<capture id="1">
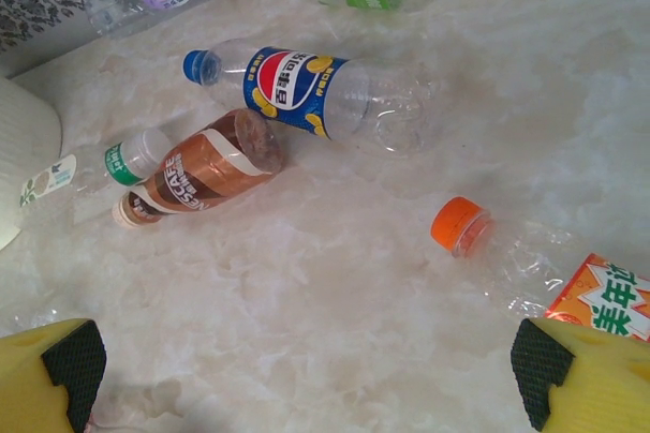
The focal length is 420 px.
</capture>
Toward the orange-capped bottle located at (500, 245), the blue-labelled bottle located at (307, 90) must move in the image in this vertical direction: down.
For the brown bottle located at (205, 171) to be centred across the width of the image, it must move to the right.
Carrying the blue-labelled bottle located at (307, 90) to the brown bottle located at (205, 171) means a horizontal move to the left in the frame.
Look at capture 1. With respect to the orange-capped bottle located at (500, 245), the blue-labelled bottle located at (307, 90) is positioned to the left in the frame.
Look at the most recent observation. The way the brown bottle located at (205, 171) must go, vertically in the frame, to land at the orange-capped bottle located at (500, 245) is down.
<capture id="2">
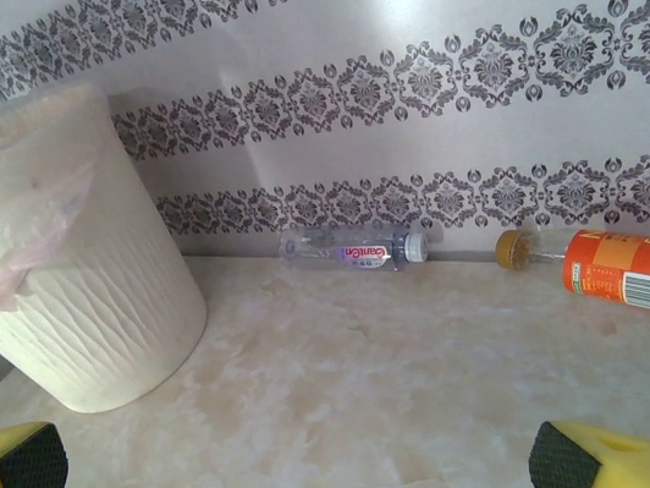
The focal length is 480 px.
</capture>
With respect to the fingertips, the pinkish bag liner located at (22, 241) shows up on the left side of the frame.
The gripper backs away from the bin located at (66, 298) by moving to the right.
